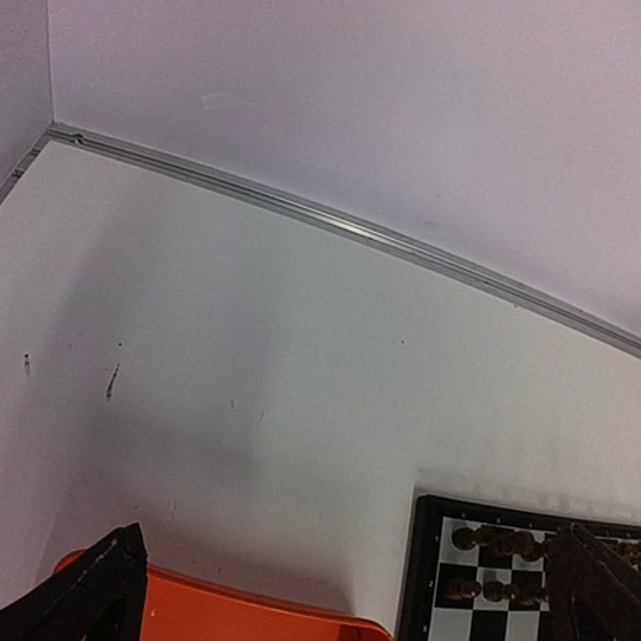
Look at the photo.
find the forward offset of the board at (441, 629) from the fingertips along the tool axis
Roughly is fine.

4 inches.

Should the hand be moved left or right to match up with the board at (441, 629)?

Right.

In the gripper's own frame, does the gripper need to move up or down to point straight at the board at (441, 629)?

Down.

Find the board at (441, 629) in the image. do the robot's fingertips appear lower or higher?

Higher.

